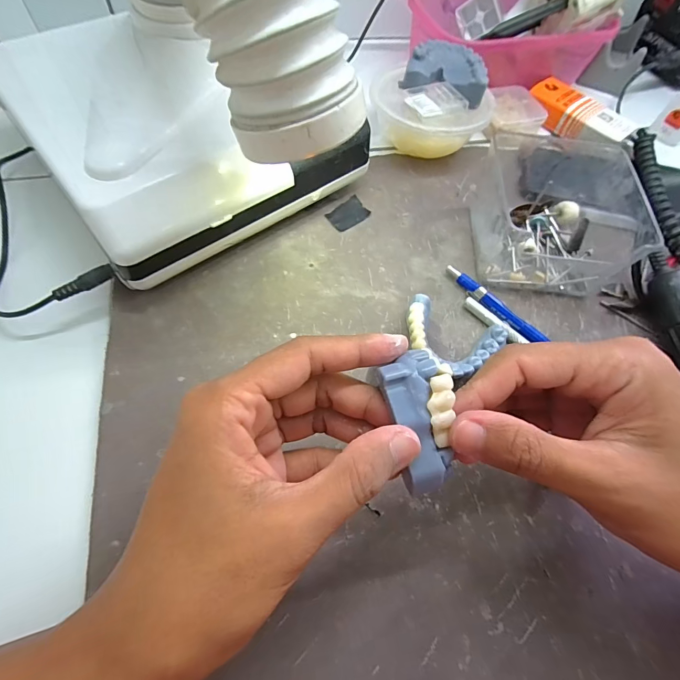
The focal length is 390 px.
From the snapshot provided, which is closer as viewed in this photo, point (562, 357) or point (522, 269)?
point (562, 357)

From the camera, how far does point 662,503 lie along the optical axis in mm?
129

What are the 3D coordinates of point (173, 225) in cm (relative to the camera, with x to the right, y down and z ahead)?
(-9.7, -6.7, 22.5)

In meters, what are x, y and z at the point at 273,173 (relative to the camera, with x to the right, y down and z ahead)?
(-0.042, -0.106, 0.245)

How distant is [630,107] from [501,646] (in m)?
0.54

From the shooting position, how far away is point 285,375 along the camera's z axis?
0.15m

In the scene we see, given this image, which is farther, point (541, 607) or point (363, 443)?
point (541, 607)

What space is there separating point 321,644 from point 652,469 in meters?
0.16

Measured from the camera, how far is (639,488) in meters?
0.13

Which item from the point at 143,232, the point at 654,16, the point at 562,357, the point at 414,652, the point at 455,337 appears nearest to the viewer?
the point at 562,357

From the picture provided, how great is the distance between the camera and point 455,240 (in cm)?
30.2

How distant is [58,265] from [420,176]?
302 millimetres

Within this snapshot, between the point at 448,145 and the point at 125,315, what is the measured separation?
278mm

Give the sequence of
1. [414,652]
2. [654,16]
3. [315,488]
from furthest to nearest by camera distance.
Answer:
[654,16], [414,652], [315,488]

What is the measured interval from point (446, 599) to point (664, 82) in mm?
565

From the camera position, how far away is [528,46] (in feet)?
1.23

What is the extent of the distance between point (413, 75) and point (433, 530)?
333 mm

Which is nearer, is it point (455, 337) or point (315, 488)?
point (315, 488)

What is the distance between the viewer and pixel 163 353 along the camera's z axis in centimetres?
23.7

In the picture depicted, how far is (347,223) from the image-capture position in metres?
0.30

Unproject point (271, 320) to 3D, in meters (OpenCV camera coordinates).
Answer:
(-0.046, -0.013, 0.255)

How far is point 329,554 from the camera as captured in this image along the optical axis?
7.63 inches

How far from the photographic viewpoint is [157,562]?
0.12 meters
